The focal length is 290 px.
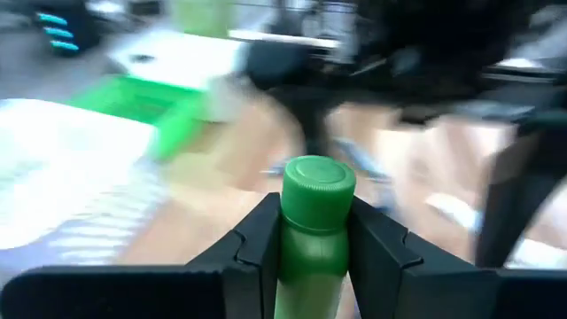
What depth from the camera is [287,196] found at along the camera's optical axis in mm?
86

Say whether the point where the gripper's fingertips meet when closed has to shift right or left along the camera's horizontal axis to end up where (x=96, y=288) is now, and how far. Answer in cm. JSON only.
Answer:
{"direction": "left", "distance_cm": 3.3}

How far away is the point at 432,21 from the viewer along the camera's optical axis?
118mm

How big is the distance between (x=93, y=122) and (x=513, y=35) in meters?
0.339

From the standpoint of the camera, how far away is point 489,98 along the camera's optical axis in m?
0.130

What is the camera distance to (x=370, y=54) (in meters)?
0.133

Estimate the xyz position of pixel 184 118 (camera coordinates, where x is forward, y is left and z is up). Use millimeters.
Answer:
(382, 134, 58)

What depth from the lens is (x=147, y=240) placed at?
0.916ft

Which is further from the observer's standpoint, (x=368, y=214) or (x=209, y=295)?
(x=368, y=214)

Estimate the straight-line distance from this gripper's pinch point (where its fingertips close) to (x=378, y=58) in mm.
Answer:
78

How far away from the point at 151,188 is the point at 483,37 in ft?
0.947

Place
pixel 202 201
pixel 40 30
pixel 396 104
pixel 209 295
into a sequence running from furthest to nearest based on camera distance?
1. pixel 40 30
2. pixel 202 201
3. pixel 396 104
4. pixel 209 295

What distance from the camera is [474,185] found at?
1.124ft

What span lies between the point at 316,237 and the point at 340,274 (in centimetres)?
1.4

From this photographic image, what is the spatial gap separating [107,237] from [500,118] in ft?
0.959

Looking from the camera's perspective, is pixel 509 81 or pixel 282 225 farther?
pixel 509 81

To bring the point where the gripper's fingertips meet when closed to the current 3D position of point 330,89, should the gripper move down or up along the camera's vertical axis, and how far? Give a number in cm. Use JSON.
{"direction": "up", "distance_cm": 5.6}

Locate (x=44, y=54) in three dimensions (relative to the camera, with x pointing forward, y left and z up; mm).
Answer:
(2965, 2513, 1122)

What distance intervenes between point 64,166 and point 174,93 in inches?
6.47

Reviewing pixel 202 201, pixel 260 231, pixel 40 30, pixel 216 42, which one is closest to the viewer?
pixel 260 231

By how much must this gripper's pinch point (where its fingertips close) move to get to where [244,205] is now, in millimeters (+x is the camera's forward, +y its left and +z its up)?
(207, 56, -28)

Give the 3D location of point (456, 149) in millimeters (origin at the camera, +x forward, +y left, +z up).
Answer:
(399, -240, 18)

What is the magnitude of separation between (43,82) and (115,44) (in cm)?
96.9

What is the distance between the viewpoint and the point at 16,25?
2.844 m

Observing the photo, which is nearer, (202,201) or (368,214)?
(368,214)

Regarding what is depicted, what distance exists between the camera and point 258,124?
0.442m

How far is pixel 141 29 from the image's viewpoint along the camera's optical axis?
11.250 ft
